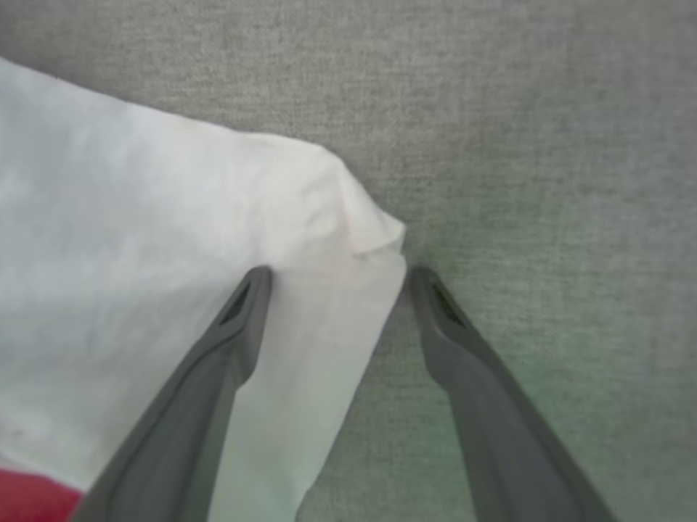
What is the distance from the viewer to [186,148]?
9.0cm

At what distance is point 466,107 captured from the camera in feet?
0.286

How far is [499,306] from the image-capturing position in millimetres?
96

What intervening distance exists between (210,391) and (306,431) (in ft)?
0.163

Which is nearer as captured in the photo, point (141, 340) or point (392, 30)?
point (392, 30)

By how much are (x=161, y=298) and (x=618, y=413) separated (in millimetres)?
135

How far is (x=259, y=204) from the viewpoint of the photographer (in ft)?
0.306

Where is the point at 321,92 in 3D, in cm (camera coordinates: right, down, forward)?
(-0.7, -4.2, 8.8)

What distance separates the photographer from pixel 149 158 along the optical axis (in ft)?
0.301

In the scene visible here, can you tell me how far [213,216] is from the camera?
9.5 centimetres

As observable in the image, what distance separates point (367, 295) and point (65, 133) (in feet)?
0.312

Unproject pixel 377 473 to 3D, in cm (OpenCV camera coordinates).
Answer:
(0.9, 6.8, 11.2)

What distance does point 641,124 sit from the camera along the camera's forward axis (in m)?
0.086

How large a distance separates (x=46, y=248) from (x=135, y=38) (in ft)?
0.216

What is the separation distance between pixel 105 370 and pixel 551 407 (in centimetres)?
13.5

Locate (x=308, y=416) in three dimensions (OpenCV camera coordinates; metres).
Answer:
(-0.012, 0.048, 0.108)

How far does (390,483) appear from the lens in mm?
112

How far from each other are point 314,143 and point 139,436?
0.074m

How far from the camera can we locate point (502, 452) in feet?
0.200

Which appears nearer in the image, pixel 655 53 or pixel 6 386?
pixel 655 53
